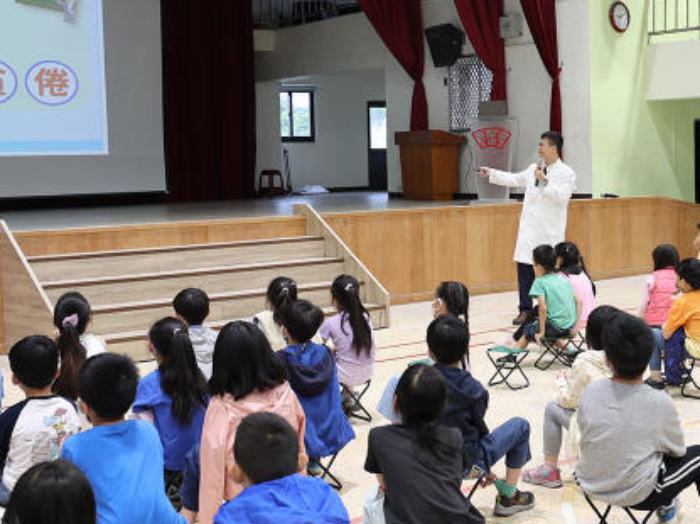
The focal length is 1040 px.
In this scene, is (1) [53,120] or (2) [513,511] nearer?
(2) [513,511]

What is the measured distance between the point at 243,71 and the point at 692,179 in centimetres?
605

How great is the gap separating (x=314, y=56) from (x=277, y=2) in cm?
207

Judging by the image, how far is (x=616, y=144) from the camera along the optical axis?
10.9 m

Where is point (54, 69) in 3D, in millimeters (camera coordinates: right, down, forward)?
(-2853, -1868, 10125)

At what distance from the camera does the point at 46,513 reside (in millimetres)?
1834

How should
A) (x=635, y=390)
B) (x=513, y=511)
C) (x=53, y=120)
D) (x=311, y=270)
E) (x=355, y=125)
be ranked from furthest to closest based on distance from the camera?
(x=355, y=125)
(x=53, y=120)
(x=311, y=270)
(x=513, y=511)
(x=635, y=390)

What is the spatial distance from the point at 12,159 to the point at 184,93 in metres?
3.49

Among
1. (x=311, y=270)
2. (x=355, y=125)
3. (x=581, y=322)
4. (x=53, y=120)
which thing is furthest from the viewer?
(x=355, y=125)

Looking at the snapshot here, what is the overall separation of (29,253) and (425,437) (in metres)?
5.59

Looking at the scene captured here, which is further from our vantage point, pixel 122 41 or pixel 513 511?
pixel 122 41

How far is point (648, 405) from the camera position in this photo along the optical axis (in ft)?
10.8

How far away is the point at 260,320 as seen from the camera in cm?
546

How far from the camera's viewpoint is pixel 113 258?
316 inches

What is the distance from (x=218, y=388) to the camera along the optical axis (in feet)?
10.5

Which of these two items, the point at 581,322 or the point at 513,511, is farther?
the point at 581,322

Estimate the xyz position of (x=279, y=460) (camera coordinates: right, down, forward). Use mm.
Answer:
(-152, 430, 2289)

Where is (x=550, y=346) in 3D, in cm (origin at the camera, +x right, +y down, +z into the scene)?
(118, 49, 608)

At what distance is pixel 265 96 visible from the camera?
16.3 meters

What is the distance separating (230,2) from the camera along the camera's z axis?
13827 millimetres

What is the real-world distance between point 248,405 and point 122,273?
16.3 feet

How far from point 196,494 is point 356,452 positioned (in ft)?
4.97

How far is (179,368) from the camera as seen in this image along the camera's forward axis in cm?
348
